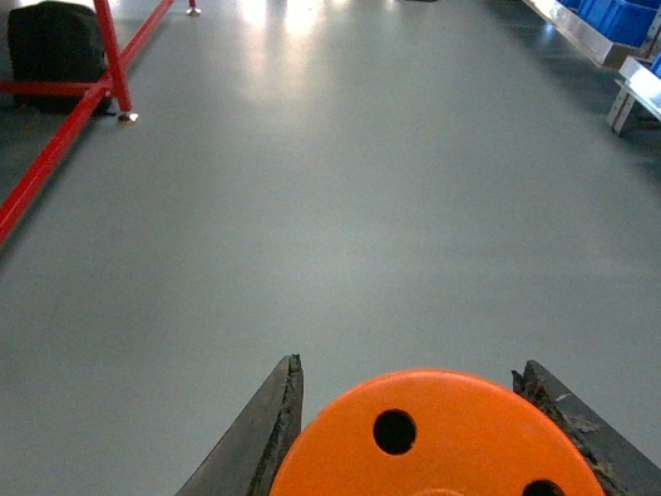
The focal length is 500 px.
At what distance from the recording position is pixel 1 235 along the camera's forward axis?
4.526 ft

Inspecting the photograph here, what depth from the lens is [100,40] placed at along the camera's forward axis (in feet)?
6.760

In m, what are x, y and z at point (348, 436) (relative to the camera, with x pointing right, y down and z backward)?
(0.002, 0.025, -0.067)

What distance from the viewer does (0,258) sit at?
58.66 inches

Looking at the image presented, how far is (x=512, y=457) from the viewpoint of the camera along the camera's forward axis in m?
0.064

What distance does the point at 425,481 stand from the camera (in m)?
0.064

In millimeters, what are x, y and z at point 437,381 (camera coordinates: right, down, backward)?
(15, 18, -69)

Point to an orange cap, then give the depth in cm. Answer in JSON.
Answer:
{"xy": [433, 457], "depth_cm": 6.5}

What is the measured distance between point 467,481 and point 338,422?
0.059ft

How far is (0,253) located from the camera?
1.505 m

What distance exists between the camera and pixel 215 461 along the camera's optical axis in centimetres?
7.1

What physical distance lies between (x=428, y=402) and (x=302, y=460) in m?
0.018

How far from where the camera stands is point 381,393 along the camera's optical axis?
0.228ft
